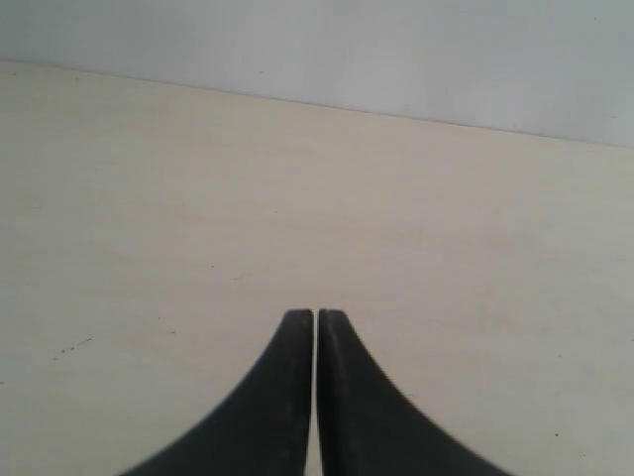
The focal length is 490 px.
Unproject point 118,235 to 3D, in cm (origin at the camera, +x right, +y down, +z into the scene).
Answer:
(-15.8, 1.6, 39.4)

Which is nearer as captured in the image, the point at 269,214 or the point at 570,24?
the point at 269,214

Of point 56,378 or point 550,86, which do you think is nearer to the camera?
point 56,378

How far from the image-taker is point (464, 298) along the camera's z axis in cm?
39.7

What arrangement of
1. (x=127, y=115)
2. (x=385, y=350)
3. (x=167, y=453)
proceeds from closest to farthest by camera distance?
(x=167, y=453), (x=385, y=350), (x=127, y=115)

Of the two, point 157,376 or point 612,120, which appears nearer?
point 157,376

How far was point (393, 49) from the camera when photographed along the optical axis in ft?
2.03

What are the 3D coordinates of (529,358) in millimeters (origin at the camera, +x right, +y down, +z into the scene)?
(155, 103, 356)

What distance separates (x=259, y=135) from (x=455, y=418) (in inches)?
14.78

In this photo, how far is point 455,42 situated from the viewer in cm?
61.5

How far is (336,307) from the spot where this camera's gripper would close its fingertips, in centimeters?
25.0

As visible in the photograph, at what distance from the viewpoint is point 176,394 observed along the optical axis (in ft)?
0.96

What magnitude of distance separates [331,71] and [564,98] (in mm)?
322

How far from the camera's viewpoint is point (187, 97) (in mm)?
620

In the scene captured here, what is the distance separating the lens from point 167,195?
1.465 ft

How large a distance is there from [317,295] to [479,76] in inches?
16.69

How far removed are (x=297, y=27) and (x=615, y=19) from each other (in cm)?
39.0

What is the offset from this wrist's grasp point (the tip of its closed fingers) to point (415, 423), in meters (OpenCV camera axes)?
(0.013, -0.002, -0.048)

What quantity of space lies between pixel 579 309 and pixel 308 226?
0.777 feet

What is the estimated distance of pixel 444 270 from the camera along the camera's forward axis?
42.2 centimetres

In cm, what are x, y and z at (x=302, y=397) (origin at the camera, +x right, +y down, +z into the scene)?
(-0.2, 3.0, 8.0)

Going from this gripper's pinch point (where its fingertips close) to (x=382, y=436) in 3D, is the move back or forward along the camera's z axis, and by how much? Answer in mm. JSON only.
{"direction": "back", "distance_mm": 52}

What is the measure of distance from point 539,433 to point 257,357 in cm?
18.3

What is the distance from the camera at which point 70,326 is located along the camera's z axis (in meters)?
0.32

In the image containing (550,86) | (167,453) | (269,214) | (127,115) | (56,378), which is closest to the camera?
(167,453)

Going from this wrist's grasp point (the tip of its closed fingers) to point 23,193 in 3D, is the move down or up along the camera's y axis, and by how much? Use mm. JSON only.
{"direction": "up", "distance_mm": 50}

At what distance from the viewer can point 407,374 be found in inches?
12.90
